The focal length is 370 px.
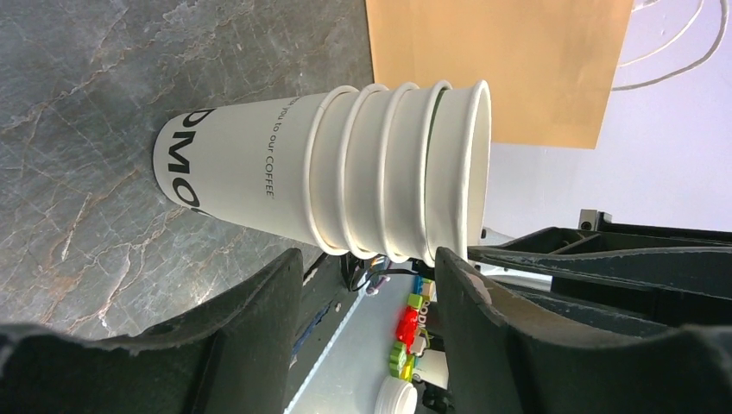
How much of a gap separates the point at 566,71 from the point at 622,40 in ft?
0.174

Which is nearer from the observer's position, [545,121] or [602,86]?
[602,86]

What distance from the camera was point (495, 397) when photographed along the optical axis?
7.7 centimetres

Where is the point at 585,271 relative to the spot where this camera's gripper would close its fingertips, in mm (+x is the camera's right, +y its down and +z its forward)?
(91, 8, 4)

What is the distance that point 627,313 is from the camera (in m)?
0.157

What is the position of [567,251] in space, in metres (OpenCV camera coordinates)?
(0.096, 0.021, 0.181)

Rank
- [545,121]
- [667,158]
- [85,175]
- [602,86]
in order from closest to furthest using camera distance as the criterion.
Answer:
[85,175]
[602,86]
[545,121]
[667,158]

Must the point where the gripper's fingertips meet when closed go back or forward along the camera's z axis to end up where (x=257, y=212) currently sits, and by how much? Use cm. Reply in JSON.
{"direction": "forward", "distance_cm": 3.6}

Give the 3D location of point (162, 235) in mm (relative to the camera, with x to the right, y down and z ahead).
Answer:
(-128, 17, 227)

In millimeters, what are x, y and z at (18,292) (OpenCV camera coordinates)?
(-156, 38, 163)

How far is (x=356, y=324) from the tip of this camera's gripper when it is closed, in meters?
0.431

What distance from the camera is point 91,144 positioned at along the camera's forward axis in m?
0.182

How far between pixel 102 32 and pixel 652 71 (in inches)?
23.80

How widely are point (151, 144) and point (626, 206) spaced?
0.746 metres

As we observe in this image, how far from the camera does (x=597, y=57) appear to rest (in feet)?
1.225

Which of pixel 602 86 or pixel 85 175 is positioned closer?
pixel 85 175

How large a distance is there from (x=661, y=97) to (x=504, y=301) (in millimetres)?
666

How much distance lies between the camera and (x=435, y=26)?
419 mm

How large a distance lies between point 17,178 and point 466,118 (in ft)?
0.620

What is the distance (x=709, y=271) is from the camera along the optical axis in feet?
0.471

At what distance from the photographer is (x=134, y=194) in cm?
20.6

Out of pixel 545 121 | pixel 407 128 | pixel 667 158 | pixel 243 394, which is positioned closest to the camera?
pixel 243 394

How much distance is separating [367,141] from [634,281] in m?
0.123

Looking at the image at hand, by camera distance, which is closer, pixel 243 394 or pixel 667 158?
pixel 243 394

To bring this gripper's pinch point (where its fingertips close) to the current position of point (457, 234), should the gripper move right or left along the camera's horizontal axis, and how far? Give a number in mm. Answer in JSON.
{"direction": "right", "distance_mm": 36}

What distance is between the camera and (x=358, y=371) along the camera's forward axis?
59.2 centimetres

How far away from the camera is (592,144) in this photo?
0.424 metres
